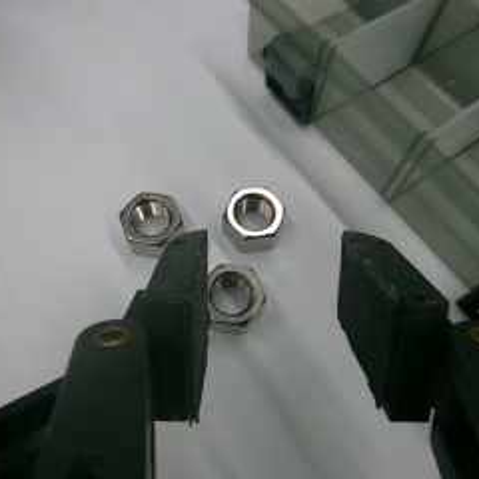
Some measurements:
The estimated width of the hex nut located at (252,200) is 2.1 cm.
